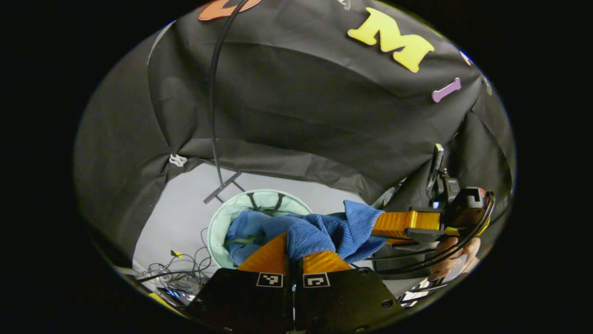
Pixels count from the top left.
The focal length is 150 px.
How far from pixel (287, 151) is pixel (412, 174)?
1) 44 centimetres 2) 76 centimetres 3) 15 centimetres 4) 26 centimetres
2
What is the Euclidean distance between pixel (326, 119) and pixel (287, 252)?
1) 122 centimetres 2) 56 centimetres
2
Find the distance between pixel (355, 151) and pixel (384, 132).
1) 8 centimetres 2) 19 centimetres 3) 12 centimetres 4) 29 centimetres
2
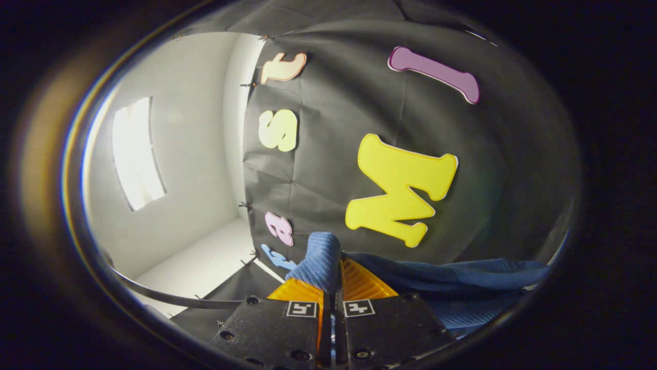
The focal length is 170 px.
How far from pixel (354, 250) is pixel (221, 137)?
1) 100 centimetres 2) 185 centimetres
2
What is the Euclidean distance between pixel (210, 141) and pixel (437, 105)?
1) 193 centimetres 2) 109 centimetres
1
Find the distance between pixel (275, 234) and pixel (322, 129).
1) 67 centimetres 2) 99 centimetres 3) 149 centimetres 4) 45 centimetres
1
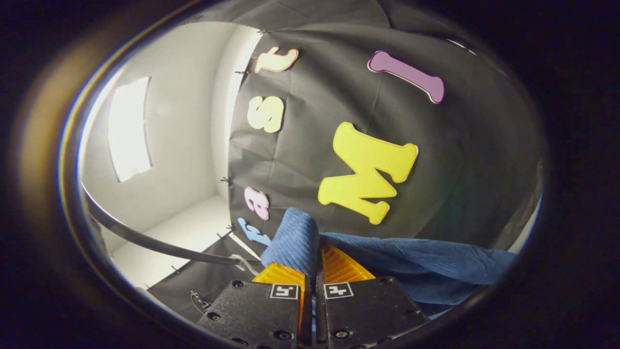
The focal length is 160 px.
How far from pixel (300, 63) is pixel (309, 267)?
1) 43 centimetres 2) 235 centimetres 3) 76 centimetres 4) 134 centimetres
3
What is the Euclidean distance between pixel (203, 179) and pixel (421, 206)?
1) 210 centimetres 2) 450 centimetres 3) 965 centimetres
1
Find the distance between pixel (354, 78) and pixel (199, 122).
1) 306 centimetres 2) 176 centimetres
2
